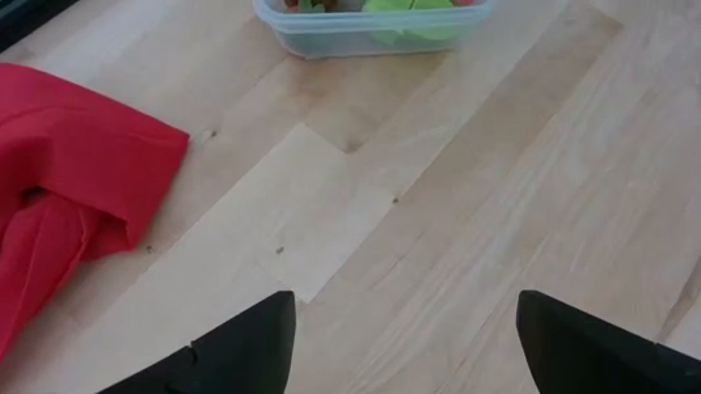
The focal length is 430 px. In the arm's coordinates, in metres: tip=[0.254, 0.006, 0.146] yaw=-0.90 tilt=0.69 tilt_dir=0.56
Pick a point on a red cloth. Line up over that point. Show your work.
Red cloth: pixel (63, 161)
Spot straight below the gripper: (365, 357)
Error right in the image: about -0.175 m
Error up in the image: about 0.102 m
Image right, in the arm's axes = (cos(yaw), sin(yaw)) = (cos(-0.90), sin(-0.90)) = (0.622, -0.783)
Image up, in the arm's axes = (-sin(yaw), cos(yaw)) = (0.783, 0.622)
Move = error right * image right + error up * image up = -0.175 * (0.622, -0.783) + 0.102 * (0.783, 0.622) = (-0.029, 0.200) m
New position = tip + move = (0.254, 0.006) + (-0.029, 0.200) = (0.225, 0.206) m
Distance to move = sqrt((-0.029)^2 + 0.200^2) = 0.202 m
Lined up before moving (within 0.02 m)? 0.202 >= 0.02, so no
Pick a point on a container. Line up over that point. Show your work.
Container: pixel (349, 33)
Spot straight below the gripper: (365, 357)
Error right in the image: about -0.016 m
Error up in the image: about 0.217 m
Image right, in the arm's axes = (cos(yaw), sin(yaw)) = (cos(-0.90), sin(-0.90)) = (0.622, -0.783)
Image up, in the arm's axes = (-sin(yaw), cos(yaw)) = (0.783, 0.622)
Move = error right * image right + error up * image up = -0.016 * (0.622, -0.783) + 0.217 * (0.783, 0.622) = (0.160, 0.148) m
New position = tip + move = (0.254, 0.006) + (0.160, 0.148) = (0.414, 0.154) m
Distance to move = sqrt(0.160^2 + 0.148^2) = 0.218 m
Lined up before moving (within 0.02 m)? 0.218 >= 0.02, so no
